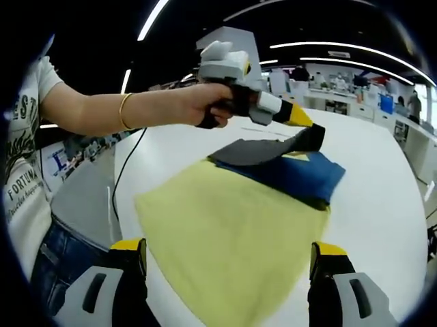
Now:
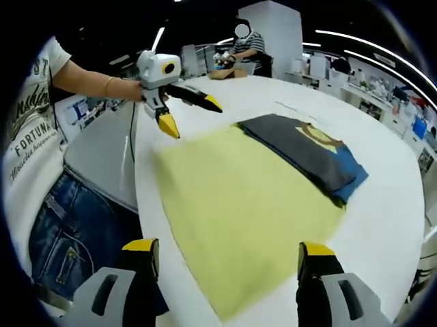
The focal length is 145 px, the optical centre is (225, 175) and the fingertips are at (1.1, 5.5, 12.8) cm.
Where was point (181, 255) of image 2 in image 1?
[175, 292]
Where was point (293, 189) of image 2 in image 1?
[271, 207]
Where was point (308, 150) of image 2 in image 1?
[280, 166]
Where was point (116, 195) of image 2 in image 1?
[104, 244]
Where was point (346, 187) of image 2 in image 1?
[325, 188]
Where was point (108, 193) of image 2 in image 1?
[95, 243]
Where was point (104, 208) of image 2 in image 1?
[94, 257]
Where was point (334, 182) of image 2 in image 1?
[312, 188]
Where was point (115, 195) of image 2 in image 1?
[103, 244]
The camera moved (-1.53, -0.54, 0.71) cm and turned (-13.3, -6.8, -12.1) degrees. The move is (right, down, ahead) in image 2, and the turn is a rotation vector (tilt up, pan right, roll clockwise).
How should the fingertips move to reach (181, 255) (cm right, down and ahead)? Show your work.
In image 1: (175, 292)
Lens distortion: too large to triangulate
Depth by eye ≈ 16.5 cm
Right of the camera ≈ -5.8 cm
Down from the camera ≈ 10.6 cm
From the fingertips = (right, down, depth) − fingertips = (-5.8, 10.6, 16.5) − (1.1, 5.5, 12.8) = (-6.9, 5.1, 3.7) cm
If I closed now, would that point be between the fingertips? no
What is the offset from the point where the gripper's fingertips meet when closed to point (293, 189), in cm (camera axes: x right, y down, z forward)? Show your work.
In image 1: (271, 207)
Lens distortion: small
With the camera's turn undone = (271, 207) rotated by (13.3, 6.8, 12.1) degrees = (284, 184)
Disparity in x = 284 − 293 = -9 px, too small to triangulate
Depth by eye ≈ 22.2 cm
Right of the camera ≈ 11.2 cm
Down from the camera ≈ 2.4 cm
From the fingertips = (right, down, depth) − fingertips = (11.2, 2.4, 22.2) − (1.1, 5.5, 12.8) = (10.1, -3.1, 9.4) cm
If I closed now, would that point be between the fingertips? no
